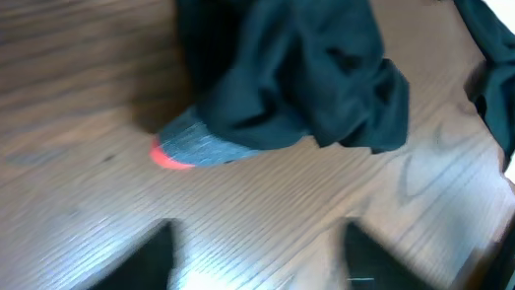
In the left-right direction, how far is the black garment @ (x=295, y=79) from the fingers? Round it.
About 0.02 metres to the right.
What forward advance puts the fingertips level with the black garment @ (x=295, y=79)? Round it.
0.10 metres or so.
